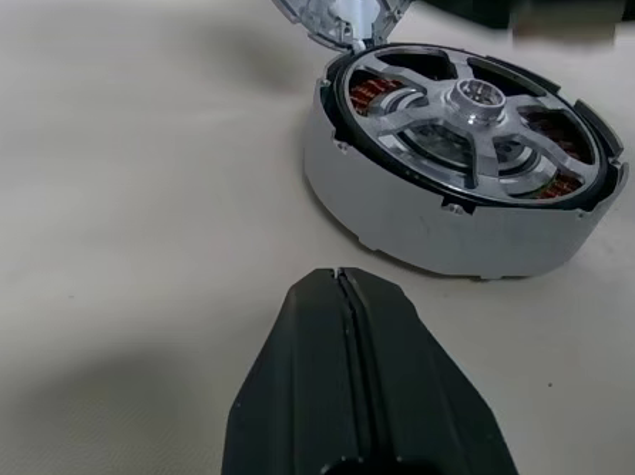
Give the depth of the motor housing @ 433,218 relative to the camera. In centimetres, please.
It's 14.7 cm away.

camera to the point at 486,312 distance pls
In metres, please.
Roughly 0.155 m from the viewpoint.

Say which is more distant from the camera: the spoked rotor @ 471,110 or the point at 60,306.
My answer is the spoked rotor @ 471,110.

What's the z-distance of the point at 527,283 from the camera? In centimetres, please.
Close to 16.6 cm.

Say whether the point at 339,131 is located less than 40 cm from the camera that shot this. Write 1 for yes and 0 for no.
1

